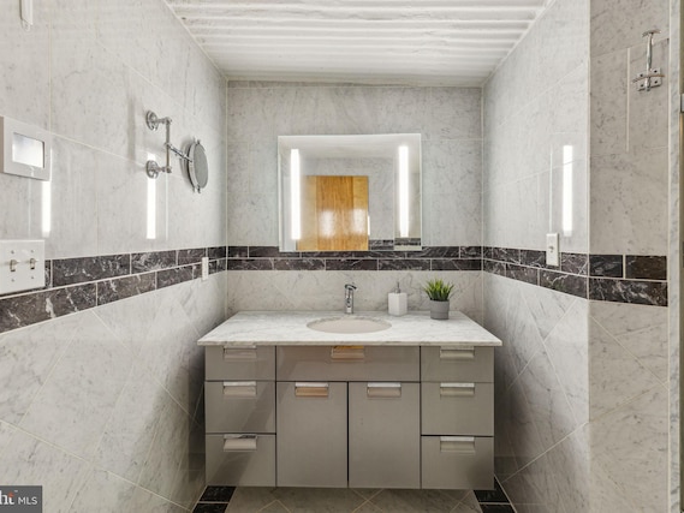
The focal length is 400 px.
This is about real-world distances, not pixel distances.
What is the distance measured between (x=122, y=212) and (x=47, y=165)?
0.37 meters

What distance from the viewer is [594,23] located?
139cm

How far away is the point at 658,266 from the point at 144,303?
182 centimetres

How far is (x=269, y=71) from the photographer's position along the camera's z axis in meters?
2.37

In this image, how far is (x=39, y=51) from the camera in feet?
3.36

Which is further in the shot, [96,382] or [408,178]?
[408,178]

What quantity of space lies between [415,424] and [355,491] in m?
0.59

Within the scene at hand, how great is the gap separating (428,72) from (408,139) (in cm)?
40

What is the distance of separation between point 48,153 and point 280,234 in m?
1.54

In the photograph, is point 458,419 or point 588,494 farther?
point 458,419

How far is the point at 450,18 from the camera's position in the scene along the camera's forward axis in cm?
180

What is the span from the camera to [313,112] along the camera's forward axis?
252cm

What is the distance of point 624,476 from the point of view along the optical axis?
1.36 m

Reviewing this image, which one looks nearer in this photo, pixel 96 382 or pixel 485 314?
pixel 96 382

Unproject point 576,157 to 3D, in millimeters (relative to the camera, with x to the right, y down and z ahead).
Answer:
(878, -369, 1493)

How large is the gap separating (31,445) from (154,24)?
1.53 meters

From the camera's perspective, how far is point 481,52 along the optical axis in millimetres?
2112

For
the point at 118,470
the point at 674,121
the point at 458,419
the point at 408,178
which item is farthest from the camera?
the point at 408,178

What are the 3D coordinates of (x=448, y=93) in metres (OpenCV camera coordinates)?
(0.67, -1.03, 2.51)

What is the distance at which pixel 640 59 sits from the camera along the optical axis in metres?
1.32

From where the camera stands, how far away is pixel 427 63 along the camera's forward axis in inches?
88.3

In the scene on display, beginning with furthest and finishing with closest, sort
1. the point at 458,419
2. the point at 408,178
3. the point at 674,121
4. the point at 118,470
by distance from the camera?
the point at 408,178 → the point at 458,419 → the point at 118,470 → the point at 674,121

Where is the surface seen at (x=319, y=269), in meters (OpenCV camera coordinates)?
(-0.14, 0.08, 2.54)
